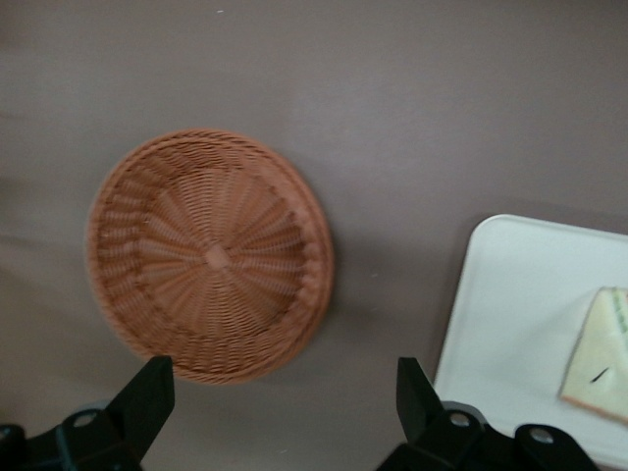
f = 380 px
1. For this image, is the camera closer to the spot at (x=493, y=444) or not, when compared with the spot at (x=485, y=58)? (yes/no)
Yes.
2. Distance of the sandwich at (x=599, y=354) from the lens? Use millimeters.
About 432 millimeters.
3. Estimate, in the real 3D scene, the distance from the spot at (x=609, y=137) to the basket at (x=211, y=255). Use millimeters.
About 464 millimeters.
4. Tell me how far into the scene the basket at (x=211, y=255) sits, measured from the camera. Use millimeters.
About 470 millimeters.
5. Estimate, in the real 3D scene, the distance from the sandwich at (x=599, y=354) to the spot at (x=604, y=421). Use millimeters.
About 83 millimeters.
